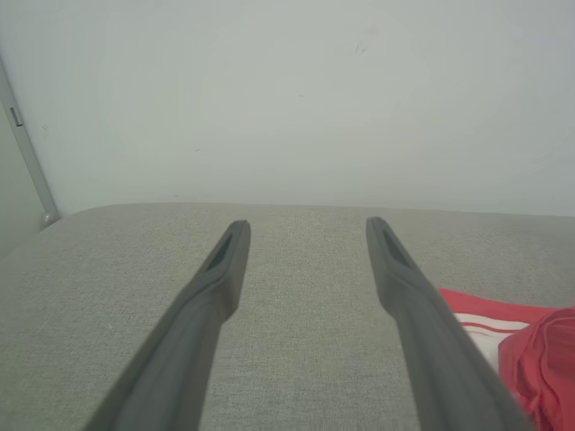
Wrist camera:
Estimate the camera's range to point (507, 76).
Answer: The camera is separated from point (507, 76) by 52.3 cm.
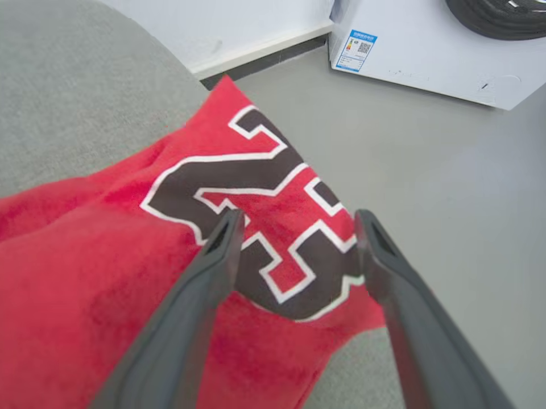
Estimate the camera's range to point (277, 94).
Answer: The camera is separated from point (277, 94) by 69.6 cm.
